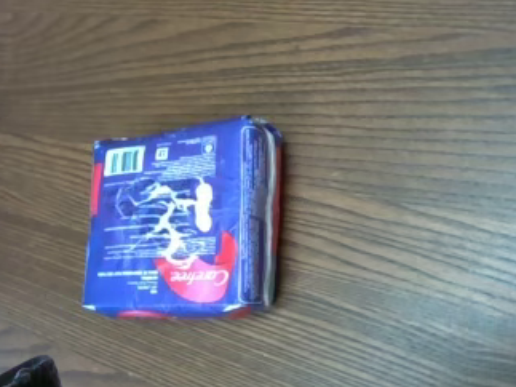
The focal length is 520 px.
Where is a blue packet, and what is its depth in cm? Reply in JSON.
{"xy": [184, 183], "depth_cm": 32.5}
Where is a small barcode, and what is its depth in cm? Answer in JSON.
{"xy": [125, 159], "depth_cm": 34.8}
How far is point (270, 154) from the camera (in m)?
0.337
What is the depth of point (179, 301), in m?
0.312
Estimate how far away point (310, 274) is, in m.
0.347
